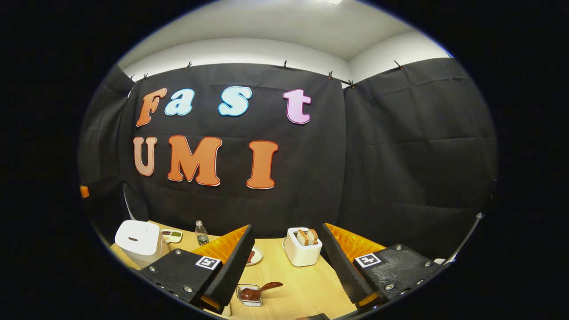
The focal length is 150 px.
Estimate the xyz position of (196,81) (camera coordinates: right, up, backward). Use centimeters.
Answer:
(-60.7, 62.7, -66.4)

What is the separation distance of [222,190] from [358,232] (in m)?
0.87

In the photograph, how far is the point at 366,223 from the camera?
2.173 ft

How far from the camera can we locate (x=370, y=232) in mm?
621

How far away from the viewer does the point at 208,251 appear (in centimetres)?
7.9

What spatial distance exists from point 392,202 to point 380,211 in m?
0.09

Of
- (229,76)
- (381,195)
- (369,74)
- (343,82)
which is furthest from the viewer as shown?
(369,74)

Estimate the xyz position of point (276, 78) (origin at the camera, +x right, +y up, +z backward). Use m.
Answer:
(-0.066, 0.647, -0.800)

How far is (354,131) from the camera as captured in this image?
88.5 centimetres

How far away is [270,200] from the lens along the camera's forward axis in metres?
0.82

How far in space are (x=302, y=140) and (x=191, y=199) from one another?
80.4 centimetres

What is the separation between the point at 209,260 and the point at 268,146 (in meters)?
0.77

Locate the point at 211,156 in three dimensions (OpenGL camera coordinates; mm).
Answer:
(-419, 42, -726)

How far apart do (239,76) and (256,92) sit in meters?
0.20

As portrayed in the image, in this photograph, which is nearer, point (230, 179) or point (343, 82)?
point (230, 179)

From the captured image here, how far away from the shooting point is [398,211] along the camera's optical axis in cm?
51.4

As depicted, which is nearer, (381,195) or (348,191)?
(381,195)

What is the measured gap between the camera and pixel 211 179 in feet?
2.41

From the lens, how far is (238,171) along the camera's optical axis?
0.77m

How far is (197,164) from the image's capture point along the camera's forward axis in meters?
0.71

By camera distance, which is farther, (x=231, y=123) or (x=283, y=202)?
(x=283, y=202)

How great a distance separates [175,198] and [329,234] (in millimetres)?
948

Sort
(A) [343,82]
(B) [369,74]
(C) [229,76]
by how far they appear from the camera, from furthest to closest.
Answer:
(B) [369,74]
(A) [343,82]
(C) [229,76]
